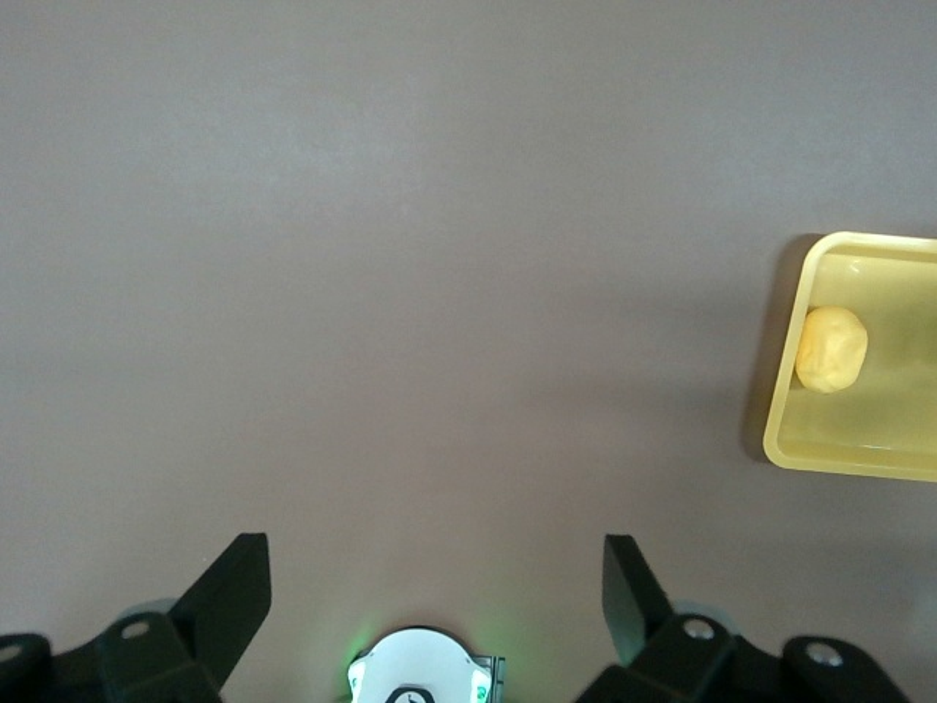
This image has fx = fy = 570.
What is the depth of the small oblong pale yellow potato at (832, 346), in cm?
59.6
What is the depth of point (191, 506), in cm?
71.1
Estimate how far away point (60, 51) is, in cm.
59.0
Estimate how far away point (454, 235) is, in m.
0.616
